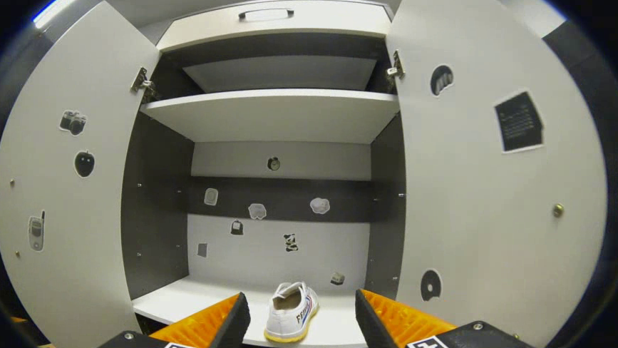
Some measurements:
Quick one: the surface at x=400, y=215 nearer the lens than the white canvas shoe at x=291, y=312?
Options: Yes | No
No
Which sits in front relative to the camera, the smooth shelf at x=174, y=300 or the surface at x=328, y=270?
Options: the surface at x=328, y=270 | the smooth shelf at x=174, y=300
the smooth shelf at x=174, y=300
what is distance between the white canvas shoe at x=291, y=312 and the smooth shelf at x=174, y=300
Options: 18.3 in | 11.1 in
11.1 in
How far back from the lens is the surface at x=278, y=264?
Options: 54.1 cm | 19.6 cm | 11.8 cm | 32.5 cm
54.1 cm
